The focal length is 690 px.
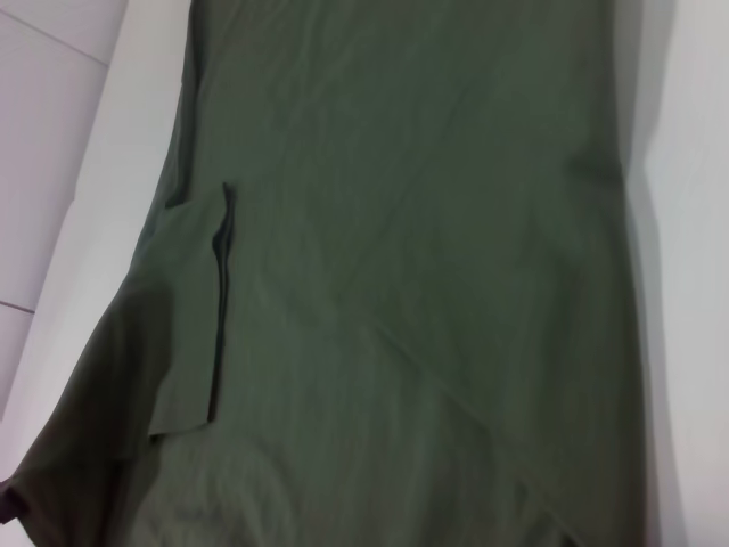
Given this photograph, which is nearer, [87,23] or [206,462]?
[206,462]

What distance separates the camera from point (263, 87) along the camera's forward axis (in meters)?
0.533

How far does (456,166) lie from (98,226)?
59.0 centimetres

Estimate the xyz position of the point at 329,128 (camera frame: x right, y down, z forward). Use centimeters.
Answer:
(-2.5, -9.2, 42.7)

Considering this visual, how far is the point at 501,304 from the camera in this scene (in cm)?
27.9

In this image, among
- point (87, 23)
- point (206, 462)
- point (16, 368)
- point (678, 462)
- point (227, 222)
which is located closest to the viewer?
point (678, 462)

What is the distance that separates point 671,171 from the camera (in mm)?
245

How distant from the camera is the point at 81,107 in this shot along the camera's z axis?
102.9 centimetres

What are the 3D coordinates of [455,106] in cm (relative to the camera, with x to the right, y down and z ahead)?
(4.1, -8.2, 33.4)

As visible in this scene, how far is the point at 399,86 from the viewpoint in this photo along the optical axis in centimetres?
37.8

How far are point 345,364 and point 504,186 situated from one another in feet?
0.390

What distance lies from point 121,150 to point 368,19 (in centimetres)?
49.4

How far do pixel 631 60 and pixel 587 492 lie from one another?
0.531 feet

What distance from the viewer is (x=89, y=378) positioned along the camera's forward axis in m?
0.513

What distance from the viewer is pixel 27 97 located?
0.978m

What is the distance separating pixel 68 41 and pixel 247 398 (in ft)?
2.768

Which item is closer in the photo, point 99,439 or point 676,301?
point 676,301

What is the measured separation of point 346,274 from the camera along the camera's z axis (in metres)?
0.364

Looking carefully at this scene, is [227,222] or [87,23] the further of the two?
[87,23]

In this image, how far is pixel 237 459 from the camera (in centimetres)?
39.6

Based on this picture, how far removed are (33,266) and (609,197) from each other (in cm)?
87.2

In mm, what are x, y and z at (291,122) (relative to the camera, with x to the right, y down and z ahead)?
(-55, -106, 473)

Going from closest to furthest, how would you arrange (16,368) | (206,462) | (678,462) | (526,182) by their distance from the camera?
(678,462), (526,182), (206,462), (16,368)
